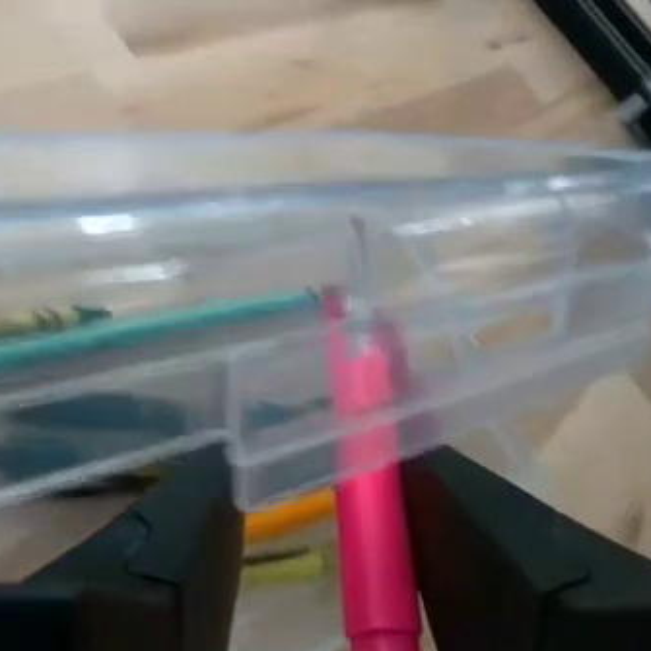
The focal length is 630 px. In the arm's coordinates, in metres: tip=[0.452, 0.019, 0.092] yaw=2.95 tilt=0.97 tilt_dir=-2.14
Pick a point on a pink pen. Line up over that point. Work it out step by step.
Pink pen: pixel (366, 467)
Going straight down, the gripper lands at: (330, 464)
Error right in the image ≈ -0.006 m, after correcting for the viewing angle (in raw pixels, the point is right of the landing spot)
Error up in the image ≈ -0.007 m
Image right, in the arm's axes = (cos(yaw), sin(yaw)) = (cos(2.95), sin(2.95)) = (-0.982, 0.190)
Image up, in the arm's axes = (-sin(yaw), cos(yaw)) = (-0.190, -0.982)
Move = error right · image right + error up · image up = -0.006 · (-0.982, 0.190) + (-0.007) · (-0.190, -0.982) = (0.007, 0.006) m
New position = tip + move = (0.452, 0.019) + (0.007, 0.006) = (0.459, 0.025) m
Length of the move = √(0.007² + 0.006²) = 0.009 m
Lined up to begin with (within 0.02 m)? 0.009 < 0.02, so yes
